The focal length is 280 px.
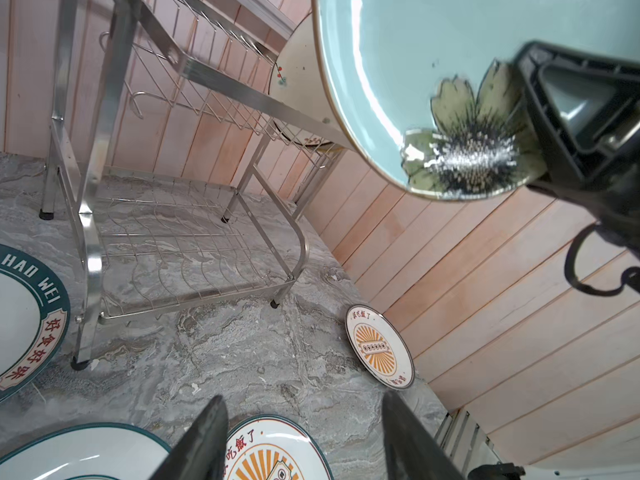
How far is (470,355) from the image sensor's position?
26.99 inches

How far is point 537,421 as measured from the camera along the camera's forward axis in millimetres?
616

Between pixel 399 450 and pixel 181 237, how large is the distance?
52.3 centimetres

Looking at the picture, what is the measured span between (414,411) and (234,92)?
2.031 ft

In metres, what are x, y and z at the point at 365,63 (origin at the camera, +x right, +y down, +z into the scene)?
(0.023, -0.084, 0.145)

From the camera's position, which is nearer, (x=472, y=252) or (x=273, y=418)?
(x=273, y=418)

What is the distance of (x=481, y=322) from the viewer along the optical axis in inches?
26.59

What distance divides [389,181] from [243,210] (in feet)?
1.928

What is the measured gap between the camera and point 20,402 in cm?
24.9

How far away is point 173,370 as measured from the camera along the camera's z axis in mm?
350

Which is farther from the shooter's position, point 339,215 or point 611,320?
point 339,215

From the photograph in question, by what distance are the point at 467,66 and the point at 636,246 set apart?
16.0 centimetres

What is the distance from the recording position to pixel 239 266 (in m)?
0.554

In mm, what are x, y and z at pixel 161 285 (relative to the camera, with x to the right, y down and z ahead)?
(-247, 66, 422)

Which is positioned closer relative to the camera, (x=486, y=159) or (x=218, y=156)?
(x=486, y=159)

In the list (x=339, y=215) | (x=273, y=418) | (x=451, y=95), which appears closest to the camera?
(x=451, y=95)

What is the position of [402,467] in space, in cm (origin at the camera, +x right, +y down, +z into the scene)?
(2.2, 5.8, 7.6)

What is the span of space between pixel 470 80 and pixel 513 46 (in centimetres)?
2.6

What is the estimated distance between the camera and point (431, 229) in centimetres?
74.1

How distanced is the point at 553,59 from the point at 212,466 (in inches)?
9.05

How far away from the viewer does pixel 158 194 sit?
555mm

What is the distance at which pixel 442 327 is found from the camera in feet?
2.366

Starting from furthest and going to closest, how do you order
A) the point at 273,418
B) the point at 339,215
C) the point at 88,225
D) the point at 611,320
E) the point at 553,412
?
the point at 339,215 → the point at 553,412 → the point at 611,320 → the point at 273,418 → the point at 88,225
